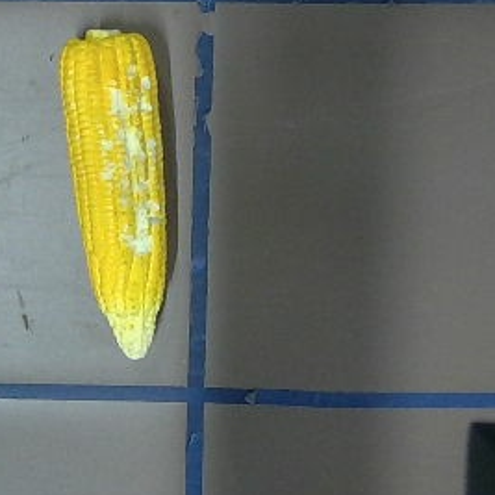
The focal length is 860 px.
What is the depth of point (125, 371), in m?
0.518
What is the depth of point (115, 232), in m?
0.465
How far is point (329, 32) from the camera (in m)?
0.476
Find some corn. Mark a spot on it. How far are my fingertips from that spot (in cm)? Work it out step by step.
Where the fingertips would meet: at (197, 446), depth ~ 16.0 cm
Corn: at (108, 69), depth ~ 45.2 cm
Ahead = object depth - fingertip depth = 45.2 - 16.0 = 29.2 cm
Right of the fingertips ~ -2.5 cm
Down from the fingertips ~ -9.2 cm
Straight-line distance = sqrt(ahead**2 + right**2 + down**2) = sqrt(29.2**2 + (-2.5)**2 + (-9.2)**2) = 30.7 cm
